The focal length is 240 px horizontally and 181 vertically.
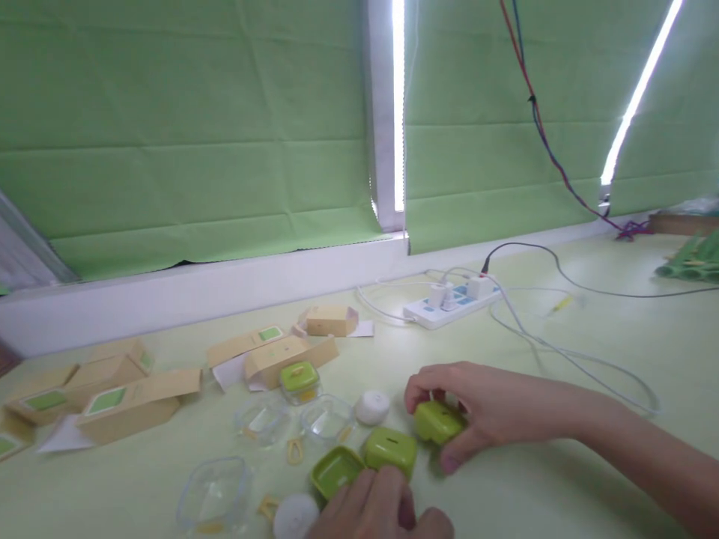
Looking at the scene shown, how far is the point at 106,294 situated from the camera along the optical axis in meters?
0.41

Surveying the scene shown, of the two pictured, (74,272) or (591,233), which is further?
(591,233)

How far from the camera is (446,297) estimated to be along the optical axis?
1.495 ft

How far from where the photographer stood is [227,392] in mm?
311

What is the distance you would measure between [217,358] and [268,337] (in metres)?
0.08

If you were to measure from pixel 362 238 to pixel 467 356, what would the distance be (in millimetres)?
456

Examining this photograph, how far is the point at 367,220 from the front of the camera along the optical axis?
68.2cm

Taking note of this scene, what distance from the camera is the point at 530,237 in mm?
792

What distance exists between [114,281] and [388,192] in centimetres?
64.2

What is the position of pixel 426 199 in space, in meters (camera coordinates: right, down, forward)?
(0.157, -0.220, 0.599)

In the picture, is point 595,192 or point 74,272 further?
point 595,192

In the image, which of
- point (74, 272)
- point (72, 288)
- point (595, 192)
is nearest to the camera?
point (72, 288)

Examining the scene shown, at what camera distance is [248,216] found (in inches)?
21.86

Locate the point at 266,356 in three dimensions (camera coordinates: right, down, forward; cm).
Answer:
(-12.7, 15.7, 31.9)

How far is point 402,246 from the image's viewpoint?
2.055ft

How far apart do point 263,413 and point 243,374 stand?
69 mm

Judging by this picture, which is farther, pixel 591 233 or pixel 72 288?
pixel 591 233

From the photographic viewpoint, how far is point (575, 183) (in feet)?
2.58

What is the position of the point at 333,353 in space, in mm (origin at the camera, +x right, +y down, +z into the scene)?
(-41, 171, 370)

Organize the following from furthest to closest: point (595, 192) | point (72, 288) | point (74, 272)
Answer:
point (595, 192) > point (74, 272) > point (72, 288)

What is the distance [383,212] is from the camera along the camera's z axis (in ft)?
2.14

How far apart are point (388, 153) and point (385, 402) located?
2.076ft

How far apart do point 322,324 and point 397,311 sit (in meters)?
0.16
